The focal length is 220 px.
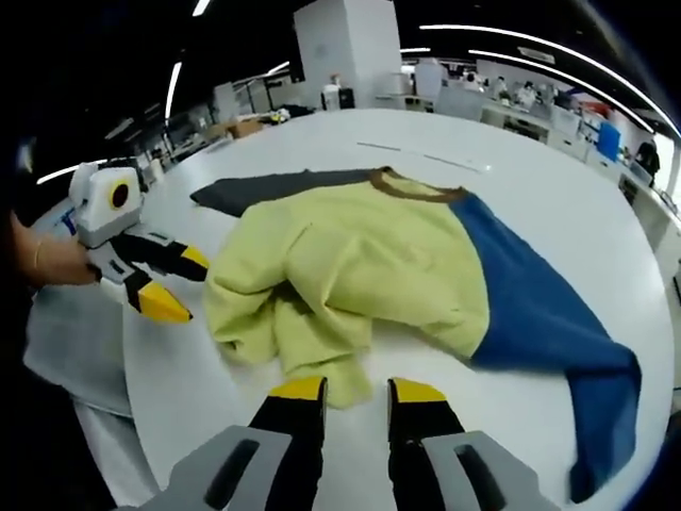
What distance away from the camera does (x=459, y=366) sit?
4.87 inches

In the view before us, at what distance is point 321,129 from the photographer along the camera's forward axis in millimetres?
665

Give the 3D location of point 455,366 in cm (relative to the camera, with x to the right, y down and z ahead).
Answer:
(6.6, 5.9, 12.4)

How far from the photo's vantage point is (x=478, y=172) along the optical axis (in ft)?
1.011

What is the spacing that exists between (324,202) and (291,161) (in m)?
0.251

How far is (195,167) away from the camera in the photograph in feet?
2.393

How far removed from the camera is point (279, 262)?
0.150m

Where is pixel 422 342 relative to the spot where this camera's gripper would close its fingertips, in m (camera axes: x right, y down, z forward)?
(0.035, -0.010, 0.012)

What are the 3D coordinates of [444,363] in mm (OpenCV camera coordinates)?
(58, 57, 127)

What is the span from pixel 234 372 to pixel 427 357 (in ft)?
0.441

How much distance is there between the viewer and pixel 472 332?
12.5 centimetres

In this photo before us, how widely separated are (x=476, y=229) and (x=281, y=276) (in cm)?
18.8

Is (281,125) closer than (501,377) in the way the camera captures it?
No

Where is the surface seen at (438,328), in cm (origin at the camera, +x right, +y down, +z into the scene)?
(5.4, 3.4, 13.1)

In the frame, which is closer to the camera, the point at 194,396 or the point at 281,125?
the point at 194,396

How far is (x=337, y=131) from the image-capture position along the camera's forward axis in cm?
59.5

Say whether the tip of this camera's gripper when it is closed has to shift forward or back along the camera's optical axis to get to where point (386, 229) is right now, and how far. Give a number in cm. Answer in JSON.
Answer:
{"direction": "forward", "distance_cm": 9.0}

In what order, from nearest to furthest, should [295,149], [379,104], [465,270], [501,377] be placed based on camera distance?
[501,377] → [465,270] → [295,149] → [379,104]

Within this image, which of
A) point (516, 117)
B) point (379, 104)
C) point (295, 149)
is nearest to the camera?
point (295, 149)

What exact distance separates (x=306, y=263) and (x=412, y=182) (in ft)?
0.710

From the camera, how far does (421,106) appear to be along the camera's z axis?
2.804 metres

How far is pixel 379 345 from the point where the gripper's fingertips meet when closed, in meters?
0.018

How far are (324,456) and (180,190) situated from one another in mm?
770

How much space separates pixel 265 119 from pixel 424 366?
139.4 cm

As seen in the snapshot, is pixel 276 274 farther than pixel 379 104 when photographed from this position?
No

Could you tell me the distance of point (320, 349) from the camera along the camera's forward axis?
134 millimetres

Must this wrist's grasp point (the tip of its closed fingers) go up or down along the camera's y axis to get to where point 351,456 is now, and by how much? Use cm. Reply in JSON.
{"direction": "down", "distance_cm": 4.6}
